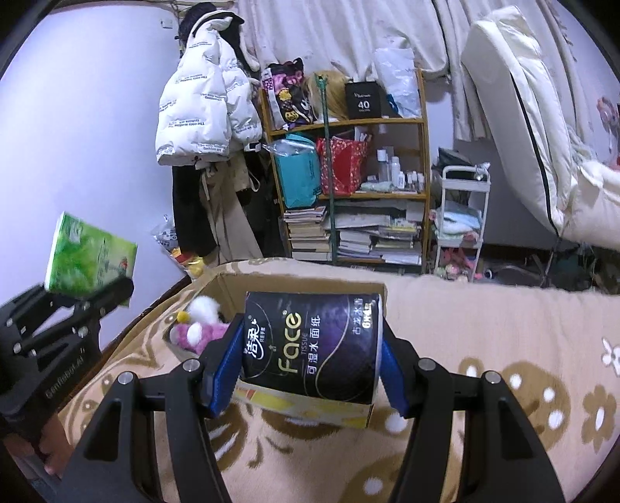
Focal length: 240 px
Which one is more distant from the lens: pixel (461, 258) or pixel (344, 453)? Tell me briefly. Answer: Looking at pixel (461, 258) and pixel (344, 453), the one further back is pixel (461, 258).
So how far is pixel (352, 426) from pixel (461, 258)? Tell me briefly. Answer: The distance from pixel (352, 426) to pixel (461, 258) is 1130 millimeters.
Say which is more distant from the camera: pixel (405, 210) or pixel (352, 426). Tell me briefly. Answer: Between pixel (405, 210) and pixel (352, 426), the one lying at greater depth is pixel (405, 210).
